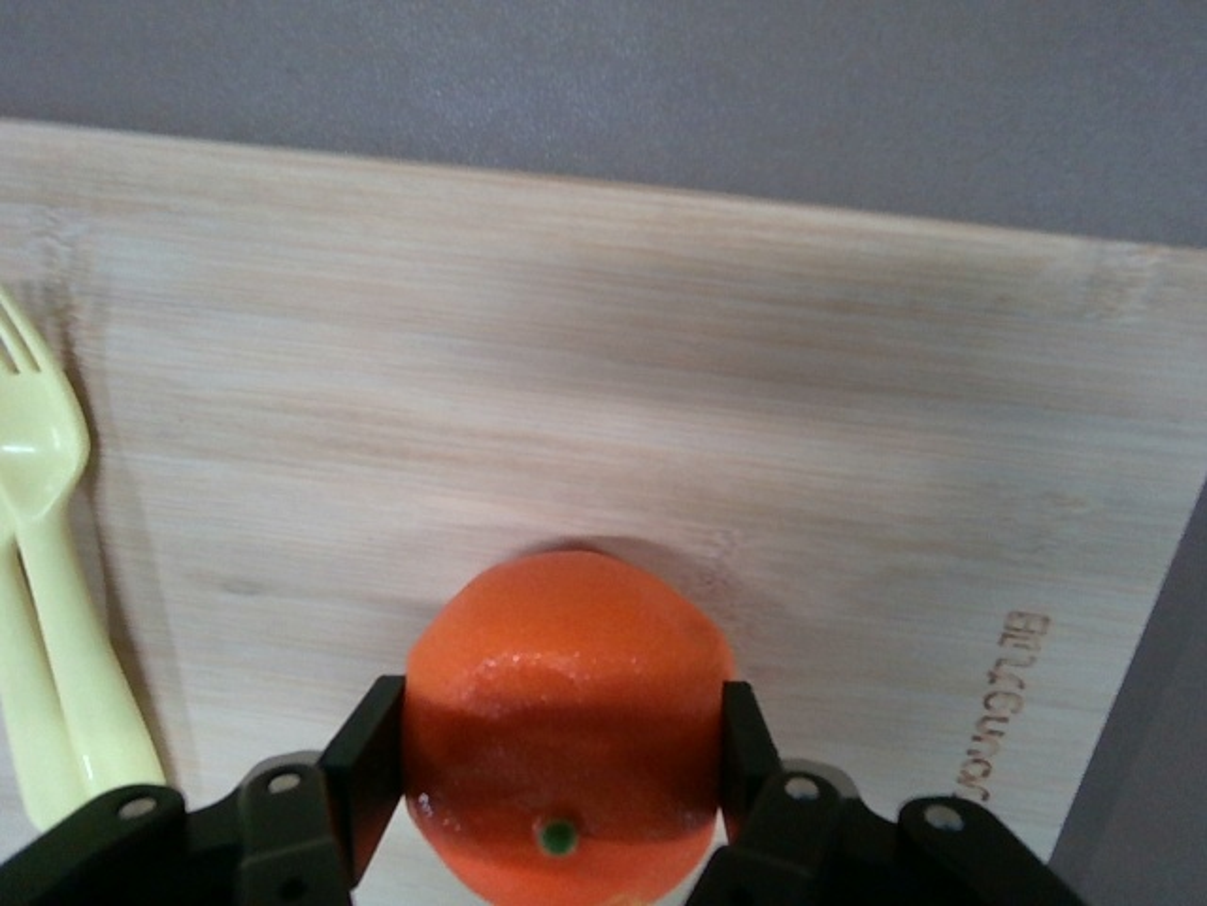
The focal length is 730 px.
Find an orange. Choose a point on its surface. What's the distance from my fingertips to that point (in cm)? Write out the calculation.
Where the fingertips would meet: at (563, 737), depth ≈ 16.4 cm
Orange: at (562, 703), depth ≈ 13.4 cm
Ahead = object depth − fingertip depth = 13.4 − 16.4 = -3.0 cm
Right of the fingertips ≈ 0.2 cm
Down from the fingertips ≈ -1.8 cm
Total distance = √(ahead² + right² + down²) = √((-3.0)² + 0.2² + (-1.8)²) = 3.5 cm
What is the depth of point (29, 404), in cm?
17.1
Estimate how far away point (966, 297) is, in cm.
15.1
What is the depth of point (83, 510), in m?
0.185
